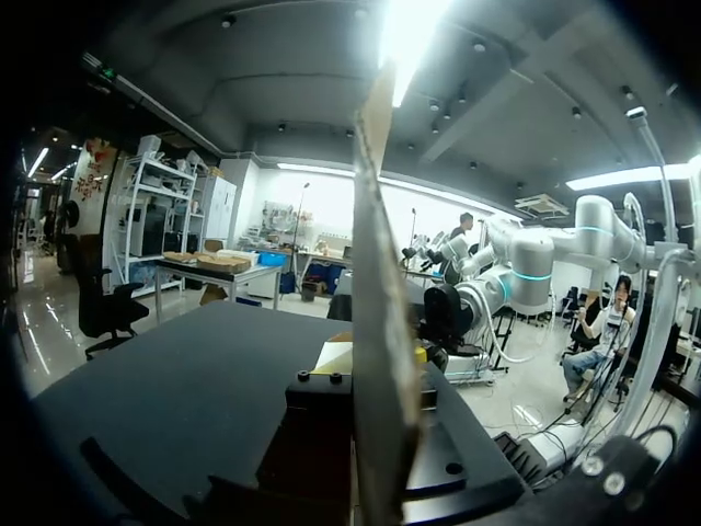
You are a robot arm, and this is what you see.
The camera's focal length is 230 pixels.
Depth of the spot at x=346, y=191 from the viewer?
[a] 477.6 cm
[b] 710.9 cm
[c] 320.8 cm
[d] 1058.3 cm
a
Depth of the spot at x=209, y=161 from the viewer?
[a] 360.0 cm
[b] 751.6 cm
a
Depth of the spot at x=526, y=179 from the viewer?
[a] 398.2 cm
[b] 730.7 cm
a
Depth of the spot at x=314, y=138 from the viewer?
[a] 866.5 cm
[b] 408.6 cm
b
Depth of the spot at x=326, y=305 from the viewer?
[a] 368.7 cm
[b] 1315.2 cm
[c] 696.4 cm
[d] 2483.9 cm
a
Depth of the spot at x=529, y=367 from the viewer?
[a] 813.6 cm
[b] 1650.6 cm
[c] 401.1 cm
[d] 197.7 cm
d
